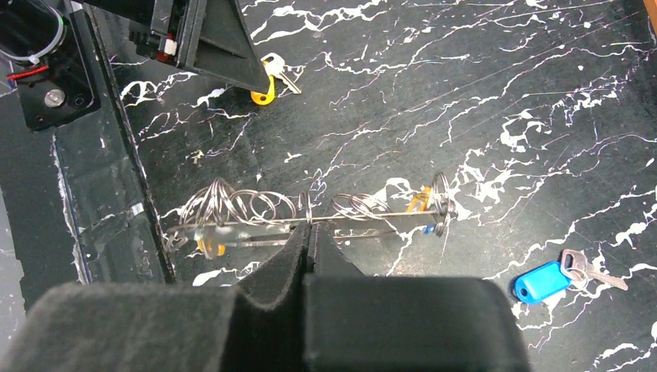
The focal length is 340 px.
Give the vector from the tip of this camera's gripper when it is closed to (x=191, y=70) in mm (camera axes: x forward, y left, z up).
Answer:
(84, 88, 100)

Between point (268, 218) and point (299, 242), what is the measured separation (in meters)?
0.18

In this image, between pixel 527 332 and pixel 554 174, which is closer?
pixel 527 332

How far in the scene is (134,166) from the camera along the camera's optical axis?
31.4cm

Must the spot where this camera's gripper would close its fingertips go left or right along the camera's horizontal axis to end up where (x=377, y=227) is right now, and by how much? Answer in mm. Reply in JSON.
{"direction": "right", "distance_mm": 49}

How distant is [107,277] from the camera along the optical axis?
288mm

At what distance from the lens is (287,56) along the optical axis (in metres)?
0.33

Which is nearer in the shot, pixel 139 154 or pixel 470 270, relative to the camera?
pixel 470 270

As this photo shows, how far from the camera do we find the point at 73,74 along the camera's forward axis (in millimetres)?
334

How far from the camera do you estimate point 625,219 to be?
0.905ft

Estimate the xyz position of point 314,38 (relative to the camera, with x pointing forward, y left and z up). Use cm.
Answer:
(33.5, 1.4, 15.1)

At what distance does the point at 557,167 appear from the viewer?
0.29 metres

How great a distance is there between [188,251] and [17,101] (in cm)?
24.4

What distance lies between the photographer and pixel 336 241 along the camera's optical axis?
0.28 m

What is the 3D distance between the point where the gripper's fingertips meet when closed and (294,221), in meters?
0.14

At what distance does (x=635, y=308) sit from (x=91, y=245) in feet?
1.49

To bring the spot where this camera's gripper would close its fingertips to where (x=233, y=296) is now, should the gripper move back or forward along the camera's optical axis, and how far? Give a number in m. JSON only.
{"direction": "back", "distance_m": 0.113}

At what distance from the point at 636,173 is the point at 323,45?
0.30 m

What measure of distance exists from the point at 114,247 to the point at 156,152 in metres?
0.09

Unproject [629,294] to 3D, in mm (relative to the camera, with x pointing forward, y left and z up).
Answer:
(262, -236, -82)

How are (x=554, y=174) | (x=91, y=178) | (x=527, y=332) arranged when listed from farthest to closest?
(x=91, y=178) → (x=554, y=174) → (x=527, y=332)

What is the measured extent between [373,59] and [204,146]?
18.1 centimetres

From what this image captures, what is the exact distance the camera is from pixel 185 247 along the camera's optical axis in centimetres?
29.0

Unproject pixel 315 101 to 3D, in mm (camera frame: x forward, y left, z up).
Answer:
(317, 13, 83)

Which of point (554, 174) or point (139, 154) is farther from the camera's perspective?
point (139, 154)

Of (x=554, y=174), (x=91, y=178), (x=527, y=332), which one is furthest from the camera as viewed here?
(x=91, y=178)

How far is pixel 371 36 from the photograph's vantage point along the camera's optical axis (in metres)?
0.33
